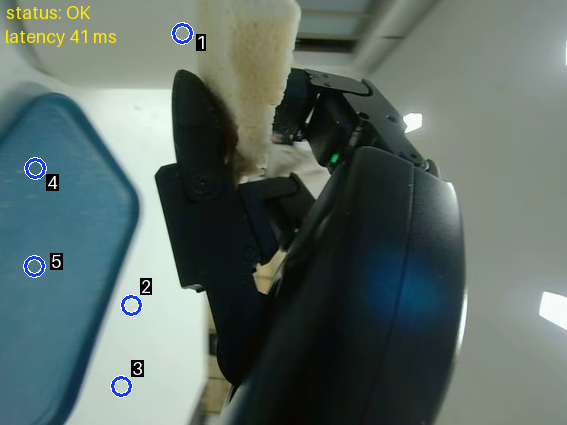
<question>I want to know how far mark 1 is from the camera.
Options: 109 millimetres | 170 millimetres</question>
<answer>170 millimetres</answer>
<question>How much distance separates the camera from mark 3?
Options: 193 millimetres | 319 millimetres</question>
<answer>319 millimetres</answer>
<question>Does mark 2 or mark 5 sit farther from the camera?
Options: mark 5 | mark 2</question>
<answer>mark 2</answer>
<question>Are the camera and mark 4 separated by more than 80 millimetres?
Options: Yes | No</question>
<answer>Yes</answer>
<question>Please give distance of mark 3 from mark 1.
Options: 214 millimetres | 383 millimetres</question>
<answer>383 millimetres</answer>
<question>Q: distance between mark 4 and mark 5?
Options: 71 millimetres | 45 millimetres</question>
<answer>71 millimetres</answer>
